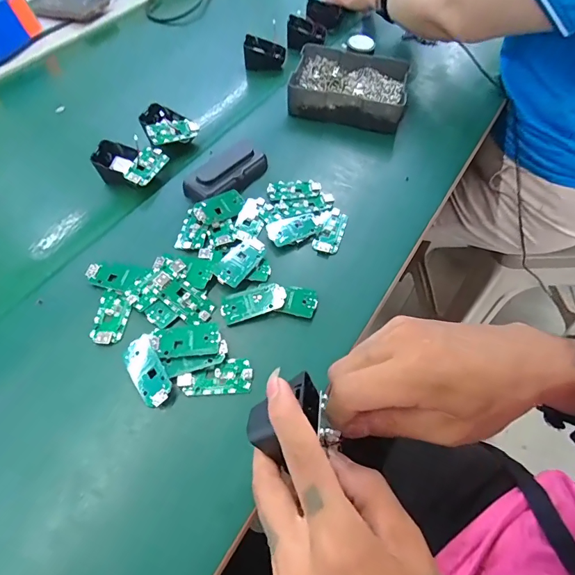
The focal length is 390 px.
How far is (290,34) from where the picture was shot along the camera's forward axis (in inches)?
27.02

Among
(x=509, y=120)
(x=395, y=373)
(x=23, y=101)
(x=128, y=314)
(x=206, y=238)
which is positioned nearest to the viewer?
(x=395, y=373)

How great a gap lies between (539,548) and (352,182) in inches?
16.78

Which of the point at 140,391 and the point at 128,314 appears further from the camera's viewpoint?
the point at 128,314

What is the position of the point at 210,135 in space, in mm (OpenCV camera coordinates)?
(-111, -219, 570)

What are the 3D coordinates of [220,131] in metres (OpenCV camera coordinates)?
(-0.096, -0.227, 0.571)

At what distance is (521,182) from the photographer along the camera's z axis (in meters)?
0.65

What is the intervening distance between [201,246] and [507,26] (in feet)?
1.99

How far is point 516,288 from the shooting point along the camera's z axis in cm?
79.2

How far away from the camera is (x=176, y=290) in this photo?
39.6 cm

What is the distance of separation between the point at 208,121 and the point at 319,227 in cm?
25.2

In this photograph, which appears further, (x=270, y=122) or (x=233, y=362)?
(x=270, y=122)

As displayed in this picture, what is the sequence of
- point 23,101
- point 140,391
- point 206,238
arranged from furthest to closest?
1. point 23,101
2. point 206,238
3. point 140,391

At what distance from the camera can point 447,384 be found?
20.0 centimetres

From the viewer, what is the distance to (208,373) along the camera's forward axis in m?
0.36

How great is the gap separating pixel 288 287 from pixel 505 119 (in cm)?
49.9

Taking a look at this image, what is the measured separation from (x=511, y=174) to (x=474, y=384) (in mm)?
579

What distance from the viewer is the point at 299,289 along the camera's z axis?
40.2cm

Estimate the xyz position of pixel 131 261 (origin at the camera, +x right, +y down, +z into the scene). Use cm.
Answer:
(-16.5, -2.7, 42.2)

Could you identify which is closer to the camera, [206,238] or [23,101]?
[206,238]

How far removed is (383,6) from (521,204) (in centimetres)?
40.9

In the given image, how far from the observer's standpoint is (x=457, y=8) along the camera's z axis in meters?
0.61

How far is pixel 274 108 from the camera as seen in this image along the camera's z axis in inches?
23.48
